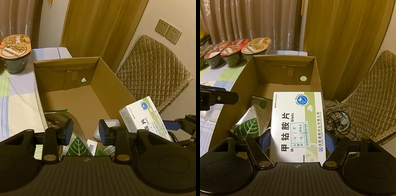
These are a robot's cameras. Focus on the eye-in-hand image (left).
Next, the distance between the checked tablecloth located at <10, 100> and the carton floor located at <76, 100>. Measure in cm. A rough figure will do.
22
Next, the distance between pixel <8, 126> and pixel <113, 19>. Measure in cm. A rough figure will do.
72
Next, the distance between pixel <5, 101> and pixel <161, 96>. Measure in cm. A rough figure will do.
71
Next, the distance between pixel <115, 164> and pixel <42, 129>. Measure in cm. A rough figure will do.
30
So how far away from us is the carton floor located at <76, 100> in this picture (cm)? A rough figure will do.
41
Quick one: depth of the checked tablecloth located at <10, 100> (cm)? A rough figure will do.
32
depth from camera for pixel <113, 19>
Measure in cm. A rough figure will do.
61
